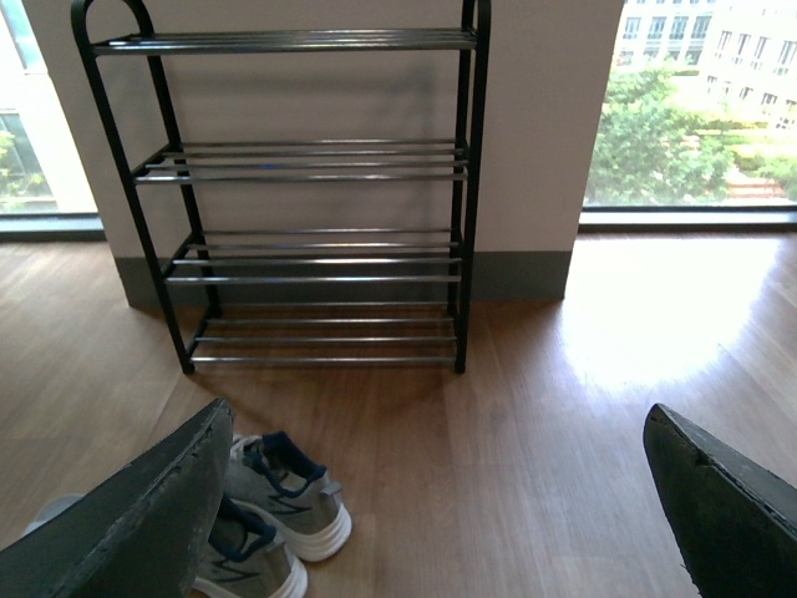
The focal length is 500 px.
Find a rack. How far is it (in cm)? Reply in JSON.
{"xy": [369, 324], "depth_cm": 103.2}
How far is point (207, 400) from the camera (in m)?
0.833
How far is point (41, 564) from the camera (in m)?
0.058
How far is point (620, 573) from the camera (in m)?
0.590
